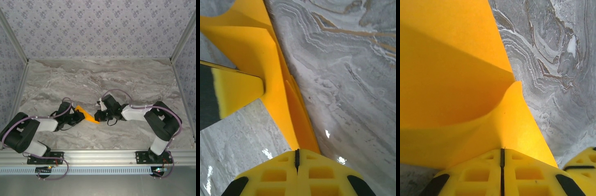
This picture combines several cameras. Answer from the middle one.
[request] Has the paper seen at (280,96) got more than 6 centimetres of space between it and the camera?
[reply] yes
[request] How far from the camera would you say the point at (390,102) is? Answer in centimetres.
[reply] 8.2 centimetres
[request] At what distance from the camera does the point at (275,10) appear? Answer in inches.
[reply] 4.9 inches
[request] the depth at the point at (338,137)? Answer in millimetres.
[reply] 101 millimetres
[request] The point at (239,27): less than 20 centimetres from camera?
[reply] yes
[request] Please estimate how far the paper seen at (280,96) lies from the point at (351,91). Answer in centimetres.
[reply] 5.3 centimetres
